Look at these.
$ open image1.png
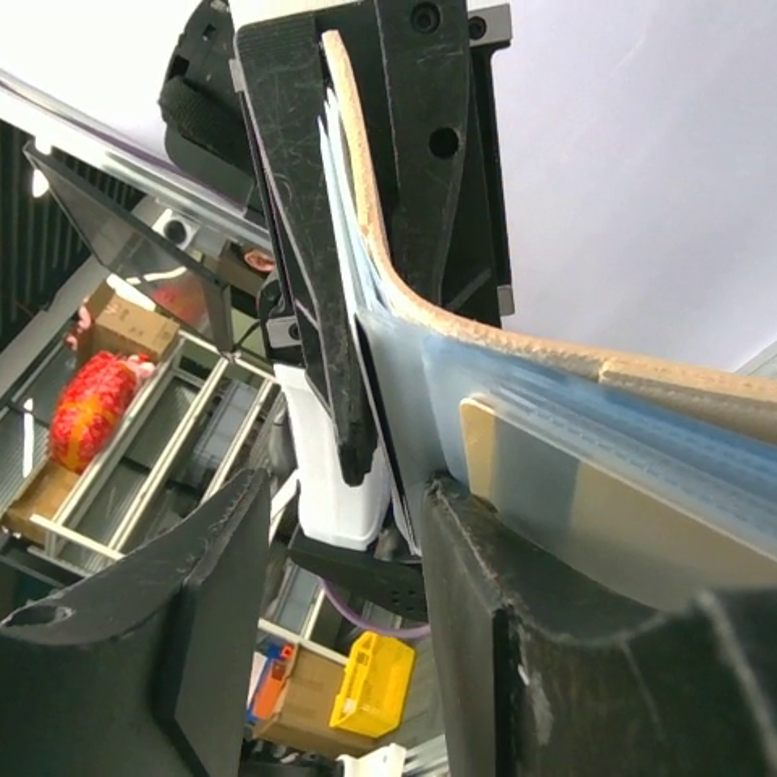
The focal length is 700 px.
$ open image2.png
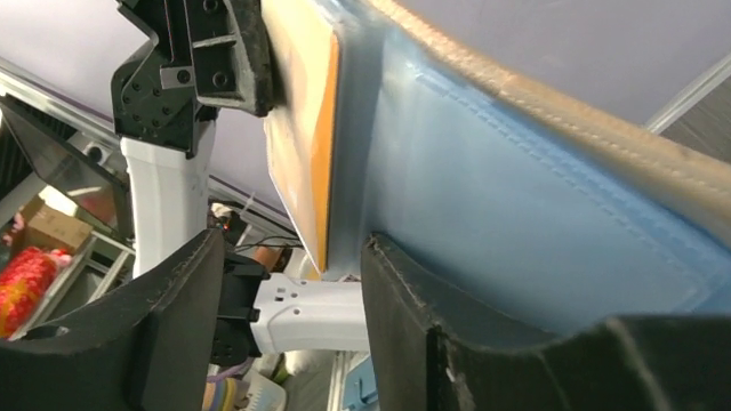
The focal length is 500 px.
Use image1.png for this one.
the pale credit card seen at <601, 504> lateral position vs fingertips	right: 4.2 cm
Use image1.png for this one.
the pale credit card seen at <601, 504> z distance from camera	11.2 cm
